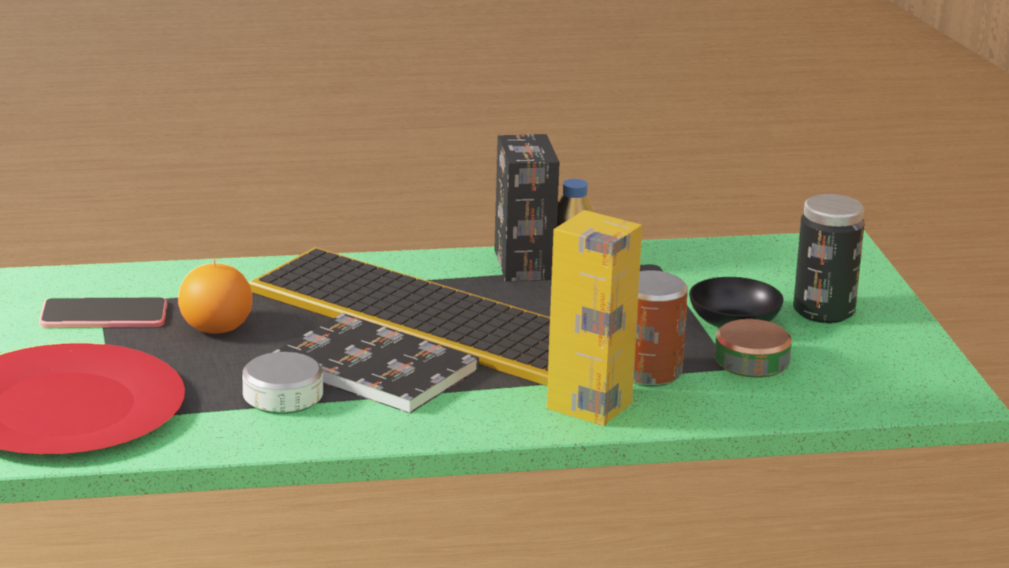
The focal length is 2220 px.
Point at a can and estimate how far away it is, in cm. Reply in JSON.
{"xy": [282, 383], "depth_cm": 234.2}
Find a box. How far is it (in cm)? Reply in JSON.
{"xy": [593, 316], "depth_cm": 230.5}
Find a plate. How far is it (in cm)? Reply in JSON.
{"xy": [82, 397], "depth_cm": 236.7}
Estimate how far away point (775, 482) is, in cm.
376.1
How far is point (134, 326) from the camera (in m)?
2.531
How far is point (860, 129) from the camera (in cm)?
533.3
